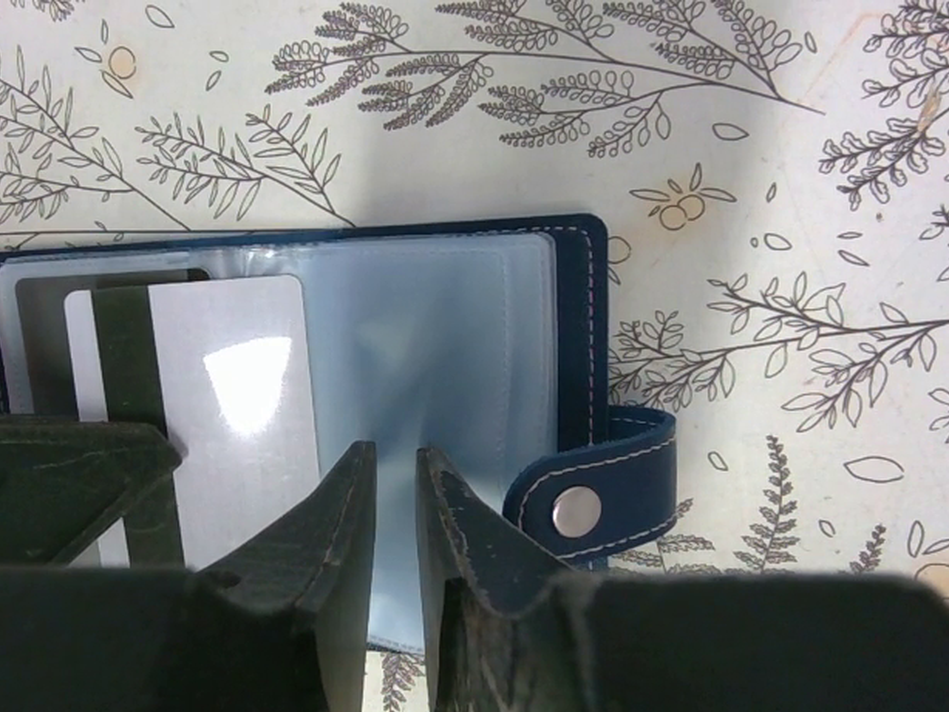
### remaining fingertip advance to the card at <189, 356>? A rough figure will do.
1 in

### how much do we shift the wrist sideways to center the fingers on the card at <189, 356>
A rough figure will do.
left: 2 in

